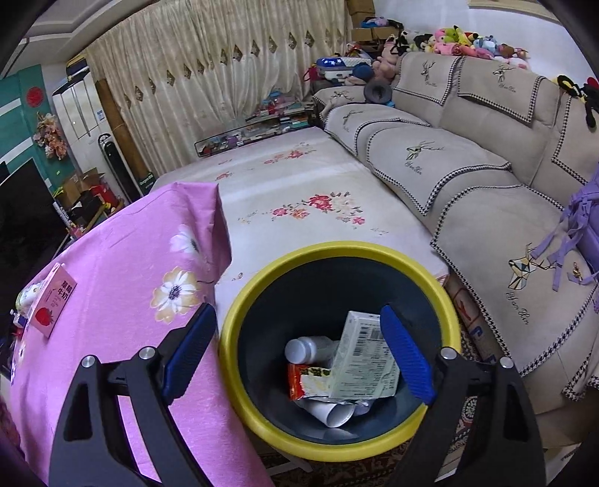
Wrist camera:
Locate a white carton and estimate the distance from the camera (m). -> <363, 362>, 0.24 metres
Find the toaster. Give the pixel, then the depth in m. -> Not visible
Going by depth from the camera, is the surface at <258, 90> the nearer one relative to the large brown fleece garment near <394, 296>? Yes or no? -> Not in frame
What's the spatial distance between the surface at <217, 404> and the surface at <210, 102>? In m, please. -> 2.78
